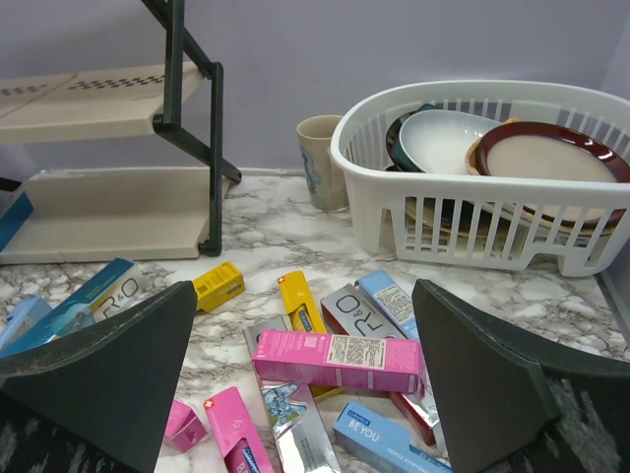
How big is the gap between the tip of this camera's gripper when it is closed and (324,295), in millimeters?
385

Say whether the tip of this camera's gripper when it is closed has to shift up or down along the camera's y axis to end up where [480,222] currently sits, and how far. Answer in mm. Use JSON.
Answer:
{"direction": "up", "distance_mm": 40}

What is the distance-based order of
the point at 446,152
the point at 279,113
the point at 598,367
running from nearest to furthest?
the point at 598,367
the point at 446,152
the point at 279,113

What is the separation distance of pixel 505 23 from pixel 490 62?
5.9cm

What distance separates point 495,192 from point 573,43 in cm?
36.8

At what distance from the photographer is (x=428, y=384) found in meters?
0.375

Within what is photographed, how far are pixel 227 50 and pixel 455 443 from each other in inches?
28.62

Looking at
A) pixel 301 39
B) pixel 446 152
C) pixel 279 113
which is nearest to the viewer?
pixel 446 152

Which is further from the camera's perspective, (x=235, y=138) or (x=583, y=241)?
(x=235, y=138)

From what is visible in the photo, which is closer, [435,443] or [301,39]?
[435,443]

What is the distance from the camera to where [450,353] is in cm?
10.7

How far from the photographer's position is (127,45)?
699mm

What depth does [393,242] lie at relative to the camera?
0.552 meters

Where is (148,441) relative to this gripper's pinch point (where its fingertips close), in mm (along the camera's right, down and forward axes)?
(-42, 38, -41)

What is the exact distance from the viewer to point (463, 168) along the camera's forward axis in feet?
1.839

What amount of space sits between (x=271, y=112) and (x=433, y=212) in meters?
0.413

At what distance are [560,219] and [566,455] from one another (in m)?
0.445

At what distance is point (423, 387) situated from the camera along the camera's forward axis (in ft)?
1.207

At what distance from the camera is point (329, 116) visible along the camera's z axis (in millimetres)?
652

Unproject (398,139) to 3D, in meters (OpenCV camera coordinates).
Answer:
(0.118, -0.145, 0.566)

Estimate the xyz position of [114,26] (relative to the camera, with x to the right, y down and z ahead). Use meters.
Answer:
(-0.361, -0.378, 0.680)

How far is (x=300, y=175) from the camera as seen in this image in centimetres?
78.1

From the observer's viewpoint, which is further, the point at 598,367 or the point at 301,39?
the point at 301,39

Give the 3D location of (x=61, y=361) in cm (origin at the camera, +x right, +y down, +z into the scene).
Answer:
(-5.1, 2.4, 7.6)

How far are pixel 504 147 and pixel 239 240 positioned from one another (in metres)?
0.429

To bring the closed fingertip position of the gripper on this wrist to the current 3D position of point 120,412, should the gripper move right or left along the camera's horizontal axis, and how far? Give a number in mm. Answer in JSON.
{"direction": "left", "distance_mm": 42}

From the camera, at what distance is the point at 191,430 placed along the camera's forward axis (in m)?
0.380
